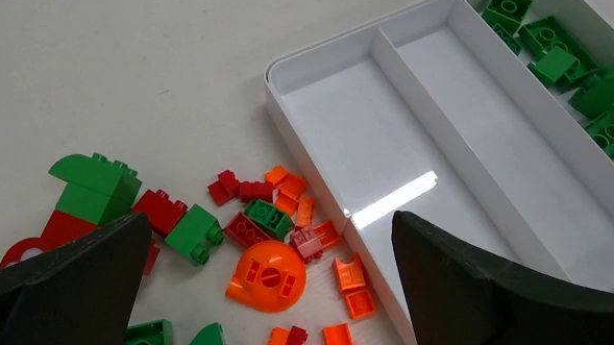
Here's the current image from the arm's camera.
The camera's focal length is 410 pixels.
If the small green square brick at (557, 63) were moved to the opposite side of the gripper, would it then be to the right of the gripper from the camera's view?

No.

Suppose the photo fades out column by column, beginning on the right. Is the small green square brick at (557, 63) gone before the middle of the picture?

Yes.

